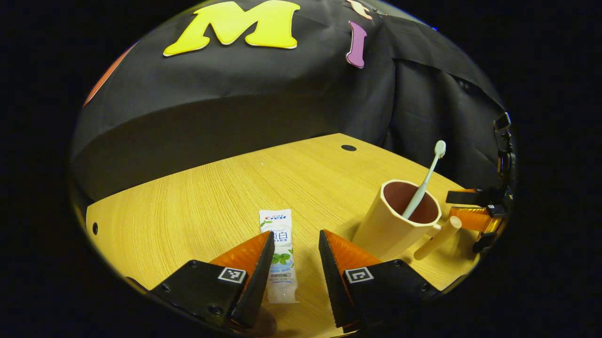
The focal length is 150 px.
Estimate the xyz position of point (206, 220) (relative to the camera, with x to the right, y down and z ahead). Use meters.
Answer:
(-0.144, 0.086, 0.190)

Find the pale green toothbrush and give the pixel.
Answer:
(425,180)

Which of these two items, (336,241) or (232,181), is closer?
(336,241)

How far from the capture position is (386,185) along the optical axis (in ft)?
0.448

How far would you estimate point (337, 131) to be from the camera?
56.2 centimetres

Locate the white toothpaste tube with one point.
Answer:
[281, 250]

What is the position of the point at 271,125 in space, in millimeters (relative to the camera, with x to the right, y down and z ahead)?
(-77, -148, 397)

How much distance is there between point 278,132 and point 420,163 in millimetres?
810

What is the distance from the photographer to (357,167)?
38.0 centimetres

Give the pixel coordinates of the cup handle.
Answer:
(438, 239)

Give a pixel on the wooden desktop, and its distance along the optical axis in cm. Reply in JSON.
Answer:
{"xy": [197, 202], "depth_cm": 22.4}

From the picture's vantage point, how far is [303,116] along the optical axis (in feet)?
1.454

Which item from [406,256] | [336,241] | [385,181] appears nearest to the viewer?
[336,241]

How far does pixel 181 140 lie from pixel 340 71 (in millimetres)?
539

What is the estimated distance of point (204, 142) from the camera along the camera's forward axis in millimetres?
300

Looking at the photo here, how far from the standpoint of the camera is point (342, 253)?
0.311 ft

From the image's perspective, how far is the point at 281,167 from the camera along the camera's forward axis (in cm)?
35.3

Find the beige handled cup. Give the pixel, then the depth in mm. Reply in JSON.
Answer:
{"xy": [392, 225], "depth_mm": 102}

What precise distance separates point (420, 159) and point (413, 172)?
0.452m

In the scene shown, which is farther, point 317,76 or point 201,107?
point 317,76

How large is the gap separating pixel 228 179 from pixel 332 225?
233 millimetres

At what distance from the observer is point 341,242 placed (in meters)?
0.112
